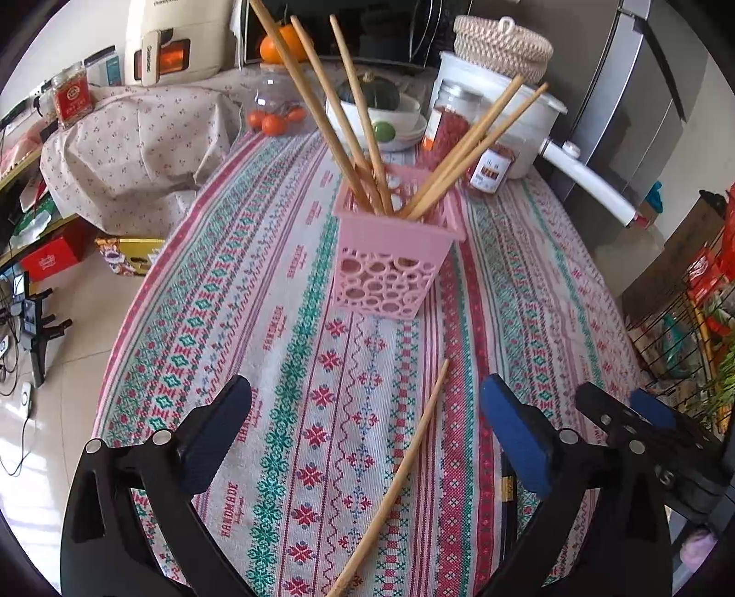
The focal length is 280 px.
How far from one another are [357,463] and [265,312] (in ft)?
0.447

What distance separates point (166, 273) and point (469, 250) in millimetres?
322

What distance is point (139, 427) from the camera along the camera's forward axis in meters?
0.142

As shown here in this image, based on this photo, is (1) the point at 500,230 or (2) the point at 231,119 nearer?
(1) the point at 500,230

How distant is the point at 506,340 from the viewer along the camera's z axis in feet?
0.793

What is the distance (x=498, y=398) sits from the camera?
97 millimetres

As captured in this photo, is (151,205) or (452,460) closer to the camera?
(452,460)

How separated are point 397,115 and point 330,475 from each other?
42.4 cm

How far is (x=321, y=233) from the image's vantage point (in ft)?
0.930

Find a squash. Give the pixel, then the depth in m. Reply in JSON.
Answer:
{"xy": [384, 95], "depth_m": 0.348}

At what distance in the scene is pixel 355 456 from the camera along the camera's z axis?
0.553 ft

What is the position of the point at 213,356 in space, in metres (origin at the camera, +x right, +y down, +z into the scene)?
(-0.118, 0.043, 0.191)

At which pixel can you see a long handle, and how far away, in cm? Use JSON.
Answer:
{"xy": [498, 132], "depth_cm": 15.8}

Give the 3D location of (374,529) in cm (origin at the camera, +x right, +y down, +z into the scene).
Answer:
(0.5, 14.3, 13.4)

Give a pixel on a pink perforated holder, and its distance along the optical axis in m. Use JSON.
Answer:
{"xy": [390, 261], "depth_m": 0.183}

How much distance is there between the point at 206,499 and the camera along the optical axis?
0.422 ft

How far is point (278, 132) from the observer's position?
38.9 cm

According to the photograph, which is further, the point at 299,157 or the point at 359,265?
the point at 299,157

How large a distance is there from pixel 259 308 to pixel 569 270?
394mm

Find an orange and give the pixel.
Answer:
[275, 46]

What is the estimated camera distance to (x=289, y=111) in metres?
0.407
